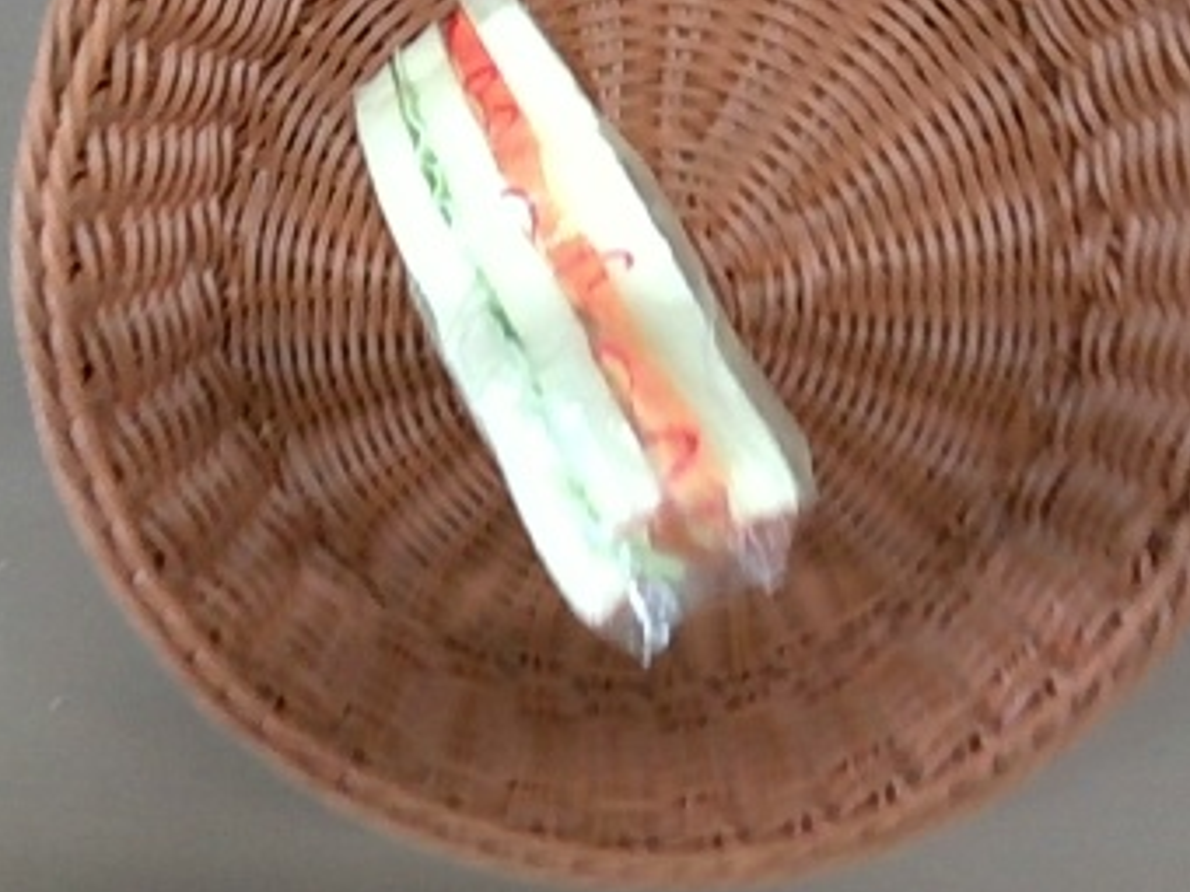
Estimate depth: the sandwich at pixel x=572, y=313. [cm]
About 26.3 centimetres
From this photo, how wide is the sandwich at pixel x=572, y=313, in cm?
About 5.2 centimetres
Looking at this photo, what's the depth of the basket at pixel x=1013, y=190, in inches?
About 13.2 inches
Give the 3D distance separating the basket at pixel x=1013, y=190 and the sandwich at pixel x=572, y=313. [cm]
About 13.6 centimetres
